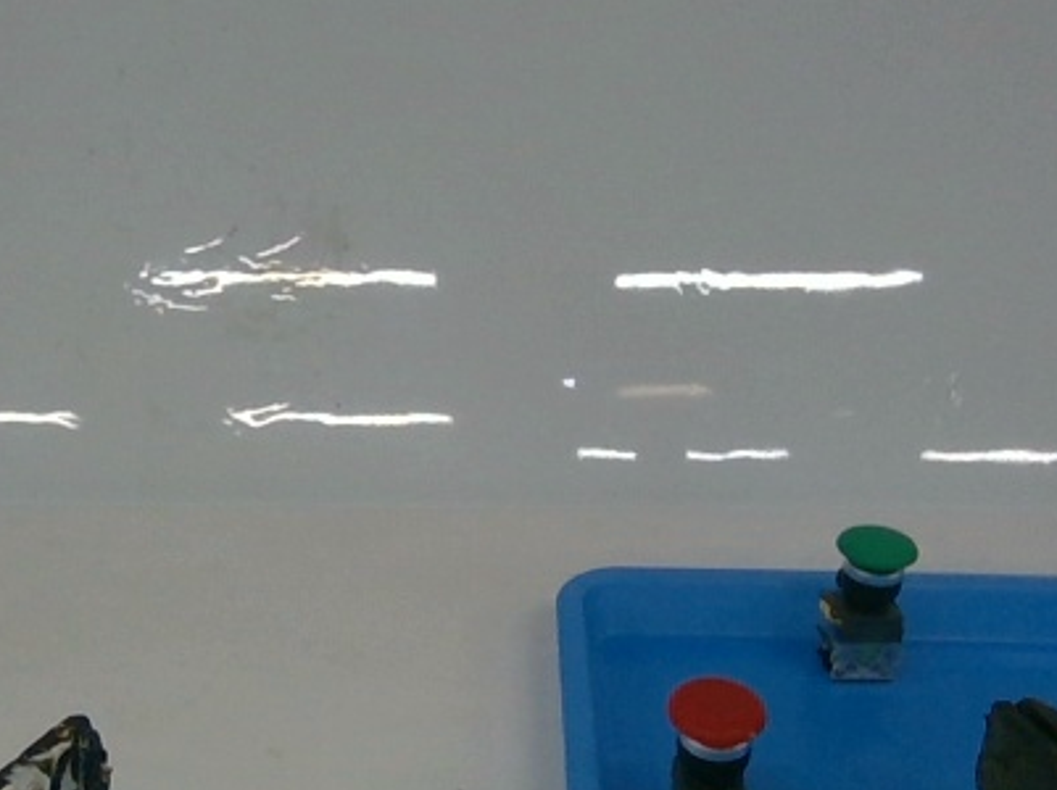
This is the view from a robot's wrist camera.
Would you mind estimating how wide the red button is in cm?

3.6 centimeters.

Give me the range from the camera to the red button. (in cm)

41.1 centimeters.

